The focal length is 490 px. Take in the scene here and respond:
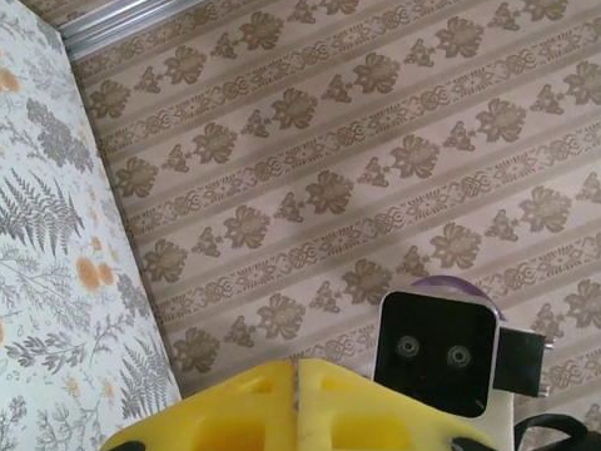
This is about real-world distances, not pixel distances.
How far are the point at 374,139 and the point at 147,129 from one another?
35.9 cm

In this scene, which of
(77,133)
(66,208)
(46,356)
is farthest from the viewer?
(77,133)

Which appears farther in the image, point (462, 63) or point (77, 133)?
point (462, 63)

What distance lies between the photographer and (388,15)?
74.1 centimetres

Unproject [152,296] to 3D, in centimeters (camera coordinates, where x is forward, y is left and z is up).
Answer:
(73.9, 22.5, -10.7)

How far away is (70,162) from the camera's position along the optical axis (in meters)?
0.613

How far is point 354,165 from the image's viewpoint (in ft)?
2.380

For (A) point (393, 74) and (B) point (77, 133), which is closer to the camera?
(B) point (77, 133)

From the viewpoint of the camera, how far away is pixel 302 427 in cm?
6.8

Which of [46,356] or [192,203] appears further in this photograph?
[192,203]

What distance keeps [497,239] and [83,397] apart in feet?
1.824

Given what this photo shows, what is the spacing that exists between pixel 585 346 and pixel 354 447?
71.5 centimetres

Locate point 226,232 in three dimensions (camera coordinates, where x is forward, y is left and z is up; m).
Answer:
(0.737, 0.113, -0.010)

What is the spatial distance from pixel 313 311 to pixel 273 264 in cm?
8.9

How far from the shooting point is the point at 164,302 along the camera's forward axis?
73.5cm

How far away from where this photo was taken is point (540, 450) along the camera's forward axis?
9.72 inches

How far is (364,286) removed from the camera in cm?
70.7

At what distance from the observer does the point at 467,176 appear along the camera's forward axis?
707mm

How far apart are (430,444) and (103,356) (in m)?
0.518

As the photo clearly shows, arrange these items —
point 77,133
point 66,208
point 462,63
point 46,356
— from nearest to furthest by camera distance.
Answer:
1. point 46,356
2. point 66,208
3. point 77,133
4. point 462,63

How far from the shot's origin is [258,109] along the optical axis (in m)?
0.750

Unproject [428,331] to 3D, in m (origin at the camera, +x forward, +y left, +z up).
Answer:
(0.181, -0.047, -0.039)

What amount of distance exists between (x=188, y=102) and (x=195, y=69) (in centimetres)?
5.5
